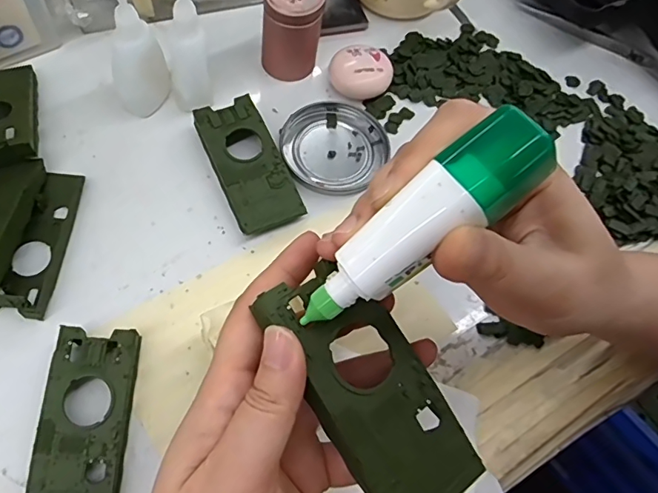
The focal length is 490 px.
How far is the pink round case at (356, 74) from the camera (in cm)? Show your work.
Edge pixels: (328, 73), (393, 73)
Real size ≈ 5.2 cm
Apparent size = 393 − 328 = 65 px
Distance from the camera = focal length × real size / apparent size = 490 × 5.2 / 65 = 39.2 cm
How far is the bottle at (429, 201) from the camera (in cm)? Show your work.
Edge pixels: (301, 324), (537, 123)
Real size ≈ 10.5 cm
Apparent size = √((537 − 301)² + (324 − 123)²) = 310 px
Distance from the camera = focal length × real size / apparent size = 490 × 10.5 / 310 = 16.6 cm
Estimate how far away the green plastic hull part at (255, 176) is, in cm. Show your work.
Edge pixels: (223, 108), (276, 229)
Real size ≈ 9.5 cm
Apparent size = √((276 − 223)² + (229 − 108)²) = 132 px
Distance from the camera = focal length × real size / apparent size = 490 × 9.5 / 132 = 35.3 cm
